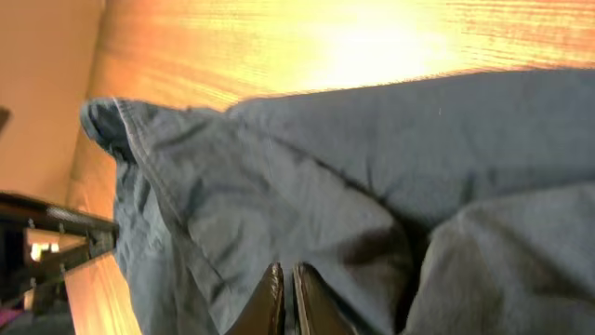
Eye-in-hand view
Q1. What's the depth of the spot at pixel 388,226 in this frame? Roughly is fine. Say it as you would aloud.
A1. Fourteen centimetres

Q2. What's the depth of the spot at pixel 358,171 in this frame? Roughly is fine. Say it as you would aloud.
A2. Sixteen centimetres

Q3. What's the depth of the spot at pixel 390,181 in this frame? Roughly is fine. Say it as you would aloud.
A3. Fourteen centimetres

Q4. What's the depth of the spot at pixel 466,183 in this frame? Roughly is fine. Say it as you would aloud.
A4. Twelve centimetres

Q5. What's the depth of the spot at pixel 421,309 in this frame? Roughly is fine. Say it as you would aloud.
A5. Eleven centimetres

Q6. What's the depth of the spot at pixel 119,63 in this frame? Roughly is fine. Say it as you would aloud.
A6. Fifty-one centimetres

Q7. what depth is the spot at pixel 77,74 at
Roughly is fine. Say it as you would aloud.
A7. Sixty-six centimetres

